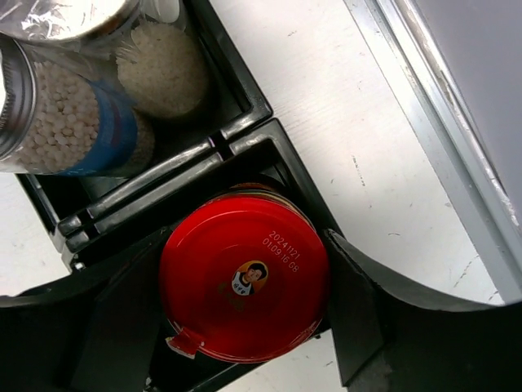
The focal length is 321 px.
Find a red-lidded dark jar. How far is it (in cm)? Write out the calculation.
Position in the image: (245, 286)
Edge pixels: (161, 273), (329, 273)
Size in the image = 329 − 161 = 168 px
Actual size ≈ 5.9 cm
Depth = focal length × actual size / size in the image = 321 × 5.9 / 168 = 11.3 cm
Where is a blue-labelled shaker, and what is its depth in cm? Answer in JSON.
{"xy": [81, 135], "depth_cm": 15.6}
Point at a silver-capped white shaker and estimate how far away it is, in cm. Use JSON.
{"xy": [61, 114], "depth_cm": 13.8}
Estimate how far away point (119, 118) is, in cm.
19.0
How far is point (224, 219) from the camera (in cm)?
10.7
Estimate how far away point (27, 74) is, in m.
0.116
